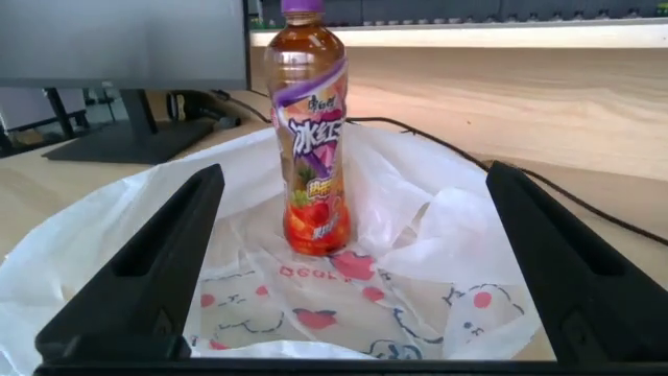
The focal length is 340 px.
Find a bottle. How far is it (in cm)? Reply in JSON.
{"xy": [309, 136], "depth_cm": 26.2}
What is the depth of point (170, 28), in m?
0.51
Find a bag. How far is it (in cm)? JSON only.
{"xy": [419, 260], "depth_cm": 28.0}
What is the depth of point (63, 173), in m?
0.52
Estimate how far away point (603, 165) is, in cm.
43.9
